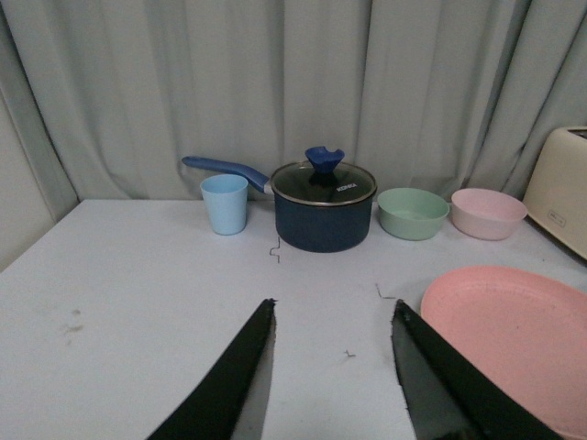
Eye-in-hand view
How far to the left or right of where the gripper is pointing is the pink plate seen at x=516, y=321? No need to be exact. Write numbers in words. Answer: Two hundred fifty-eight millimetres to the right.
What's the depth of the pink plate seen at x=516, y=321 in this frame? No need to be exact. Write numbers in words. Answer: Four hundred thirty-two millimetres.
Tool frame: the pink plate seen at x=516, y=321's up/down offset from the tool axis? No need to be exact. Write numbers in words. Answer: Two hundred forty-six millimetres down.
